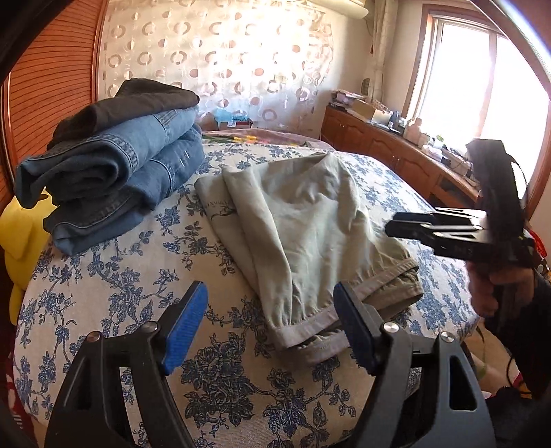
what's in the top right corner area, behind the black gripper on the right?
a bright window
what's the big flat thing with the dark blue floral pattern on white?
It's a bed with a floral sheet on it.
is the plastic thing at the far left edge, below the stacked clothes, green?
no, it's yellow
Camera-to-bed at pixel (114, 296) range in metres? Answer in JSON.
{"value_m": 0.140}
